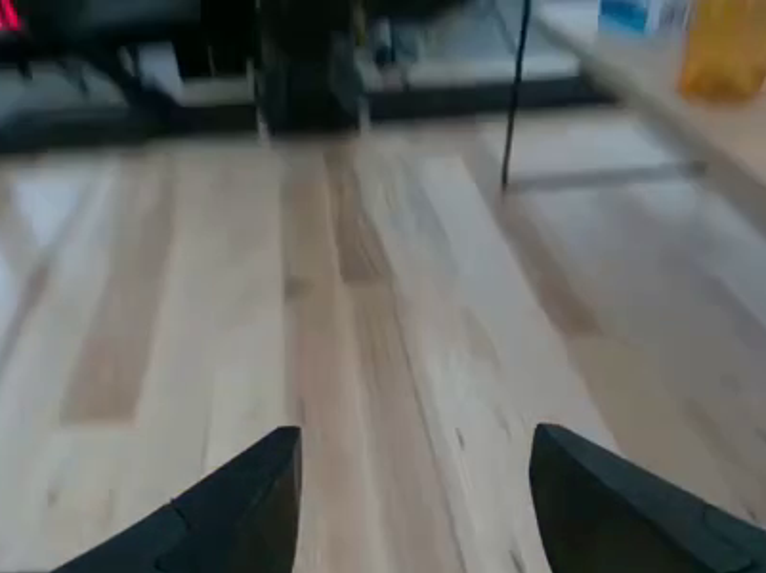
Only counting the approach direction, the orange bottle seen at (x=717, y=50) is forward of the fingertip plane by 226 mm.
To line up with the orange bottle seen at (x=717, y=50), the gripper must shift right.
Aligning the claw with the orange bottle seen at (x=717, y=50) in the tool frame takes 157 mm right and 86 mm up.
